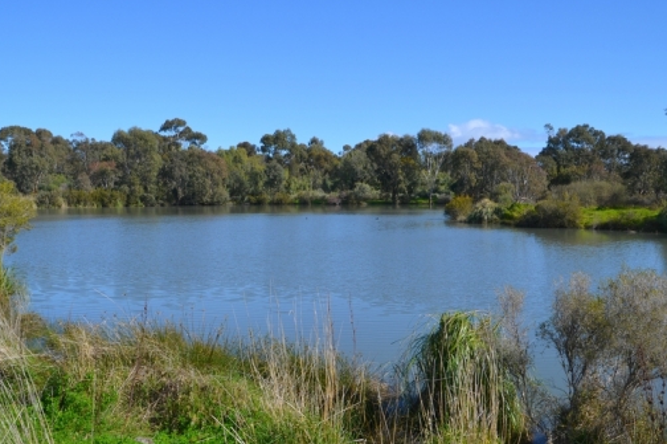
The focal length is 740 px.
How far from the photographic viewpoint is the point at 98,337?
827 cm

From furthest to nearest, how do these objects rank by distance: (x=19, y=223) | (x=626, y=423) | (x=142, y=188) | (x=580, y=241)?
(x=142, y=188) → (x=580, y=241) → (x=19, y=223) → (x=626, y=423)

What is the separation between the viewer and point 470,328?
293 inches

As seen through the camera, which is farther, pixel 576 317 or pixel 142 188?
pixel 142 188

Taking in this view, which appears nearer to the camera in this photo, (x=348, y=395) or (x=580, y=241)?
(x=348, y=395)

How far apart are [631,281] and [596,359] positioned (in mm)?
808

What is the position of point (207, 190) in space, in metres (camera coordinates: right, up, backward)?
(-13.46, 3.38, -78.35)

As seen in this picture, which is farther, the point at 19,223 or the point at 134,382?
the point at 19,223

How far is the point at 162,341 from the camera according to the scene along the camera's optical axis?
8.72m

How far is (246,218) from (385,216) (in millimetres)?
10354

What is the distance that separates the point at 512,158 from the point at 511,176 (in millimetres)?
7009

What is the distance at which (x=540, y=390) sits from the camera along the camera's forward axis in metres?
7.79

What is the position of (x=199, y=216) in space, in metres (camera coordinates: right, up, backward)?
(-10.25, 0.40, -56.12)

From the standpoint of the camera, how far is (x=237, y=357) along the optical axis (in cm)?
879

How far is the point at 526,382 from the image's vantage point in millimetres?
7547

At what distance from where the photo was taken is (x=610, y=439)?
6480mm

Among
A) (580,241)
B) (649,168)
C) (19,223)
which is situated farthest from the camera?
(649,168)

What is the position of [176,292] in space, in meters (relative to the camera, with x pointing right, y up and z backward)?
(-3.73, -1.67, -17.52)

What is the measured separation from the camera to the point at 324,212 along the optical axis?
64.4 meters

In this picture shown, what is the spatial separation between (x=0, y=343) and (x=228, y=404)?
9.70 ft

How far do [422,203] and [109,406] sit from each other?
72.3 meters

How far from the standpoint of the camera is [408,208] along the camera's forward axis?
228ft

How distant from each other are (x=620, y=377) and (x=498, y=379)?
110 cm
